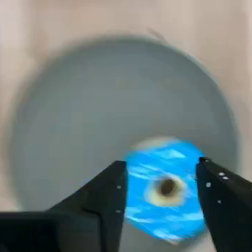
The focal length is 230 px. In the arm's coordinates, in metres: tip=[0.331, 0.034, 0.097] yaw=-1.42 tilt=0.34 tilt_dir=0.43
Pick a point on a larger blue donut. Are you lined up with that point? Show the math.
Larger blue donut: at (162, 190)
Going straight down, the gripper lands at: (161, 146)
Offset right in the image: about 0.001 m
Offset up in the image: about -0.036 m
Image right, in the arm's axes = (cos(yaw), sin(yaw)) = (cos(-1.42), sin(-1.42)) = (0.150, -0.989)
Image up, in the arm's axes = (-sin(yaw), cos(yaw)) = (0.989, 0.150)
Move = offset right * image right + offset up * image up = 0.001 * (0.150, -0.989) + (-0.036) * (0.989, 0.150) = (-0.035, -0.006) m
New position = tip + move = (0.331, 0.034) + (-0.035, -0.006) = (0.296, 0.028) m
Length of the move = sqrt((-0.035)^2 + (-0.006)^2) = 0.036 m
Lined up (within 0.02 m)? 0.036 >= 0.02, so no
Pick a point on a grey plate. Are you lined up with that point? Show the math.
Grey plate: at (54, 140)
Going straight down, the gripper lands at: (161, 146)
Offset right in the image: about -0.098 m
Offset up in the image: about 0.003 m
Image right, in the arm's axes = (cos(yaw), sin(yaw)) = (cos(-1.42), sin(-1.42)) = (0.150, -0.989)
Image up, in the arm's axes = (-sin(yaw), cos(yaw)) = (0.989, 0.150)
Move = offset right * image right + offset up * image up = -0.098 * (0.150, -0.989) + 0.003 * (0.989, 0.150) = (-0.012, 0.097) m
New position = tip + move = (0.331, 0.034) + (-0.012, 0.097) = (0.319, 0.131) m
Length of the move = sqrt((-0.012)^2 + 0.097^2) = 0.098 m
Lined up (within 0.02 m)? 0.098 >= 0.02, so no
